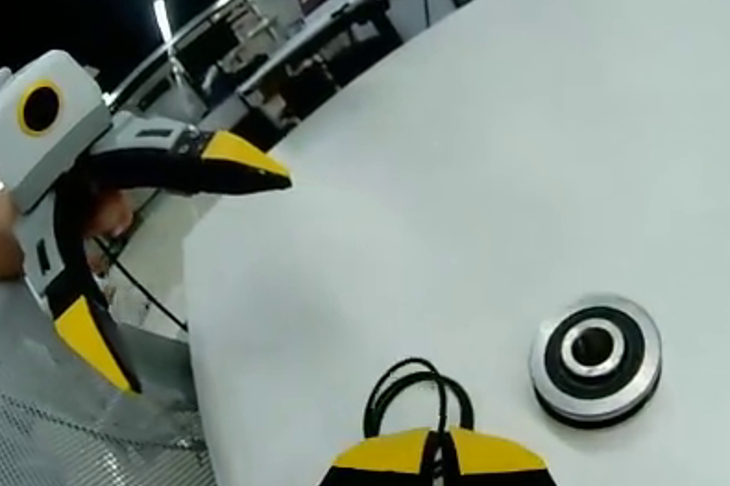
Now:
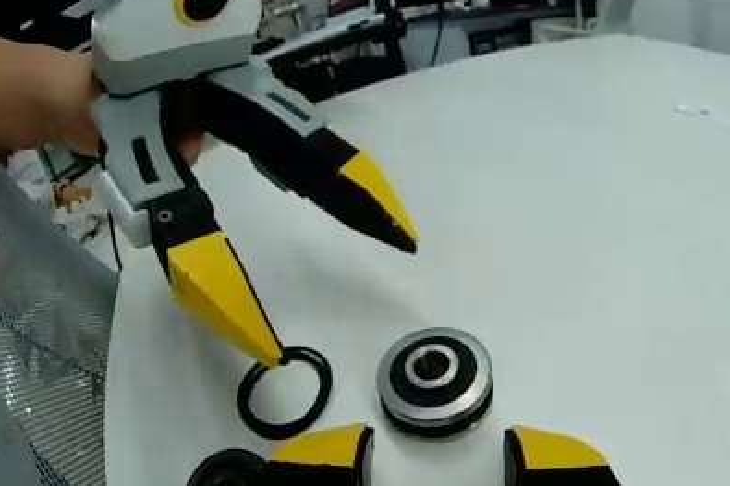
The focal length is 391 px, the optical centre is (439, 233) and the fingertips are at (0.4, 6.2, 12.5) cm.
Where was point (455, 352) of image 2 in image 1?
[617, 327]
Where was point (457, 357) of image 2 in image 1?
[621, 335]
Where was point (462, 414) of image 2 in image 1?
[635, 400]
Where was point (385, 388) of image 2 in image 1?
[540, 380]
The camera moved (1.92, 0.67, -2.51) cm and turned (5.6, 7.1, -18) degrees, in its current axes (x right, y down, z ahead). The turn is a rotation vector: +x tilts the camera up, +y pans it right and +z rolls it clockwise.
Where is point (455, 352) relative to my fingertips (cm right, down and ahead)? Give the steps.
Same point in image 1: (617, 327)
Lens distortion: too large to triangulate
Depth by eye ≈ 14.0 cm
Right of the camera = (x - centre x) × depth / focal length = (455 - 439) × 14.0 / 391 = 0.6 cm
Down from the camera = (y - centre y) × depth / focal length = (352 - 233) × 14.0 / 391 = 4.3 cm
From the fingertips = (right, down, depth) - fingertips = (0.6, 4.3, 14.0) - (0.4, 6.2, 12.5) = (0.2, -1.9, 1.5) cm
Between the fingers? no
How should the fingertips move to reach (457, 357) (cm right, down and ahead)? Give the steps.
Same point in image 1: (621, 335)
Lens distortion: too large to triangulate
Depth by eye ≈ 13.7 cm
Right of the camera ≈ 0.7 cm
Down from the camera ≈ 4.5 cm
From the fingertips = (right, down, depth) - fingertips = (0.7, 4.5, 13.7) - (0.4, 6.2, 12.5) = (0.3, -1.7, 1.2) cm
Between the fingers? maybe
